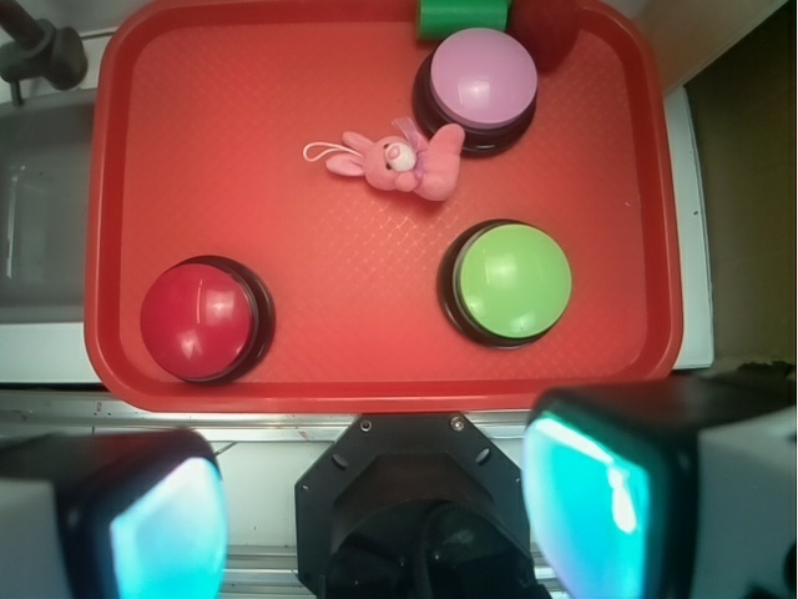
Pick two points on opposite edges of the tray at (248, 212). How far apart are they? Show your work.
Actual size ≈ 40.5 cm
Edge pixels: (90, 206), (673, 206)
Size in pixels = 673 - 90 = 583 px
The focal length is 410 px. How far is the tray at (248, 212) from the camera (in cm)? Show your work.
Depth = focal length × actual size / size in pixels = 410 × 40.5 / 583 = 28.5 cm
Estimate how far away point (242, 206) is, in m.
0.285
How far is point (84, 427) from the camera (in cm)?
27.9
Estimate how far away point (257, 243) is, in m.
0.284
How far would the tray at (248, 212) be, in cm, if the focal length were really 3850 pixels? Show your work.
Depth = focal length × actual size / size in pixels = 3850 × 40.5 / 583 = 267.5 cm
